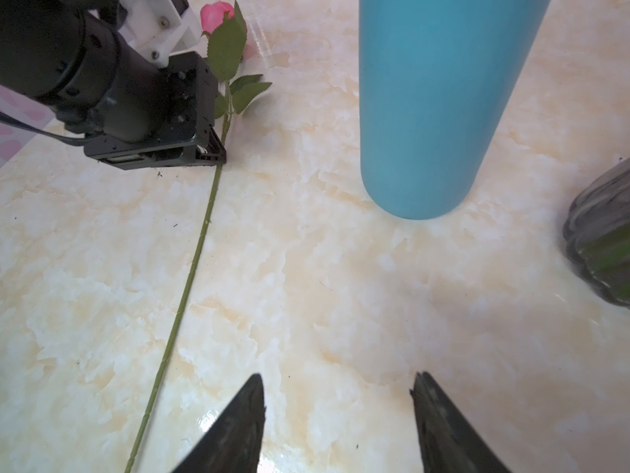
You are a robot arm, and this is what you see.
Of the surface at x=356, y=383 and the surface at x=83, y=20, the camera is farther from the surface at x=356, y=383.
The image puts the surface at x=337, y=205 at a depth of 25.3 centimetres.
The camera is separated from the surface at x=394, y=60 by 12.2 centimetres.
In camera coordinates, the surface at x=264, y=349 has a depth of 22.0 centimetres.
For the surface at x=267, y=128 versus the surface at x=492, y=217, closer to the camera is the surface at x=492, y=217.
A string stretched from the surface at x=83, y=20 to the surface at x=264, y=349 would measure 22.1 centimetres.
